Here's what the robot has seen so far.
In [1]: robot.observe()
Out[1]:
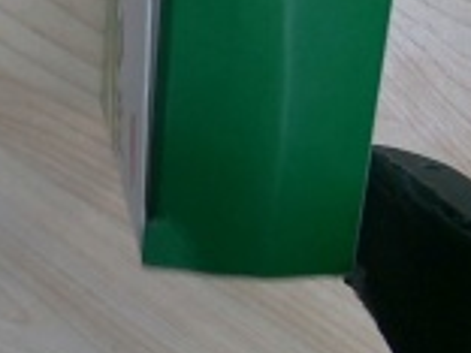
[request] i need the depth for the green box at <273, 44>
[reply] roughly 0.074 metres
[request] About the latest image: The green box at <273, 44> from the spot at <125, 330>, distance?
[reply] roughly 0.183 metres
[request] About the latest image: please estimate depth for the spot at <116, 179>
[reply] roughly 0.222 metres
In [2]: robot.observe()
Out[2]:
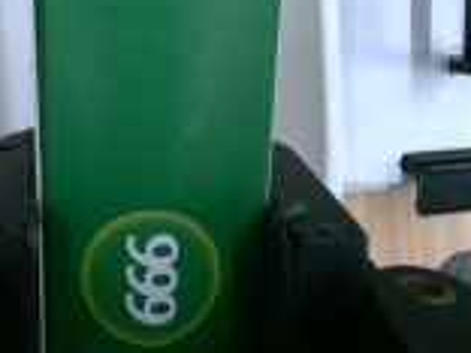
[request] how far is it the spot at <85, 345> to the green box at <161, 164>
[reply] roughly 0.026 metres
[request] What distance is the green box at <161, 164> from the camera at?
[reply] roughly 0.082 metres
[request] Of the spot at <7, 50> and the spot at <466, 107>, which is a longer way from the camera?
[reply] the spot at <466, 107>
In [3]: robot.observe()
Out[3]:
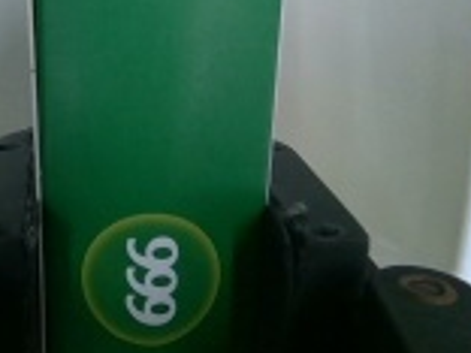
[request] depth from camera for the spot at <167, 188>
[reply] roughly 0.083 metres
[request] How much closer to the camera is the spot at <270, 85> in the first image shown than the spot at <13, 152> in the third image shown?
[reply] 0.028 metres
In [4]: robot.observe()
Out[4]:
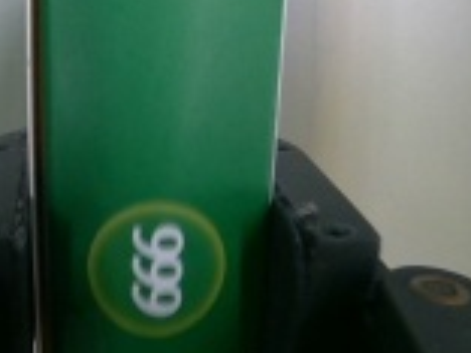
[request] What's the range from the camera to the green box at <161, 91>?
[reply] roughly 0.079 metres
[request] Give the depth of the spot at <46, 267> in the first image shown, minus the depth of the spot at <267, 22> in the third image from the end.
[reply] 0.142 metres
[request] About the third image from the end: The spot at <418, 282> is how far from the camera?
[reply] roughly 0.083 metres
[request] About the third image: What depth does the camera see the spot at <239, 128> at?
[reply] roughly 0.083 metres
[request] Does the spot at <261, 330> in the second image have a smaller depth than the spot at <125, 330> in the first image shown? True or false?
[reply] true
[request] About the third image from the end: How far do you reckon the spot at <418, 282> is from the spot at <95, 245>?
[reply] roughly 0.038 metres
